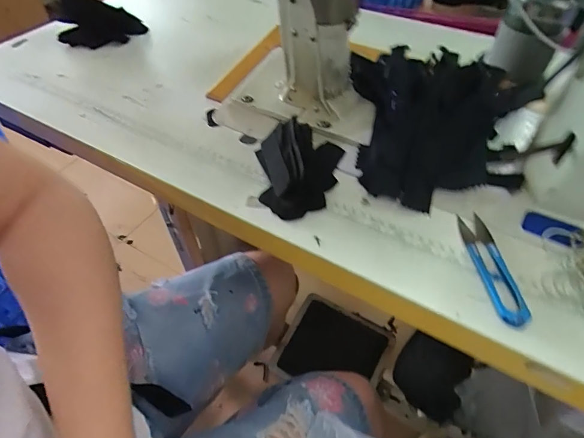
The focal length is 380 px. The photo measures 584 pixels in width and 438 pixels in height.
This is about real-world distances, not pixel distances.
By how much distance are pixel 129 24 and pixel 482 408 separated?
32.97 inches

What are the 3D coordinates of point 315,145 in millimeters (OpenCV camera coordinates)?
(28, -85, 439)

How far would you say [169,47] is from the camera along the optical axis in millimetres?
792

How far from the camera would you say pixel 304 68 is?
0.416 meters

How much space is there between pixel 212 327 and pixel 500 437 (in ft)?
1.595

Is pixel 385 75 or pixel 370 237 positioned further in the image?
pixel 385 75

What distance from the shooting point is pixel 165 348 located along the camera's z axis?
0.474 meters

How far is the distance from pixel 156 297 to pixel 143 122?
231 millimetres

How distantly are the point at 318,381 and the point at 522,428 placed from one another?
345 mm

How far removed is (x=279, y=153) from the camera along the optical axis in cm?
39.5

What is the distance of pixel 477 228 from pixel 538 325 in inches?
3.93

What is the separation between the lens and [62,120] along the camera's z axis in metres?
0.476

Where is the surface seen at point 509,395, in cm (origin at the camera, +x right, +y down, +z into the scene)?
(33.0, 26.7, 57.3)

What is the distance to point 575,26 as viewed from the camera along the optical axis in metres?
0.458

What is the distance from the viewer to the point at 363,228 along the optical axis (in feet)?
1.229

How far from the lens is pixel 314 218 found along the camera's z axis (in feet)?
1.238

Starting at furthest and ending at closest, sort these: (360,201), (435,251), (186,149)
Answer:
(186,149)
(360,201)
(435,251)

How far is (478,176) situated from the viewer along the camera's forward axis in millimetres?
398

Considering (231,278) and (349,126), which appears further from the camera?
(231,278)

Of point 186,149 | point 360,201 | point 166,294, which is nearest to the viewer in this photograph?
point 360,201

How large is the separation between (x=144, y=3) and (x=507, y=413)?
102.5 cm

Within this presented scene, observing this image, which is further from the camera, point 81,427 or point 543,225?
point 543,225

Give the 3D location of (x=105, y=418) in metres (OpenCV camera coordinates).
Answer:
(-0.114, 0.122, 0.231)
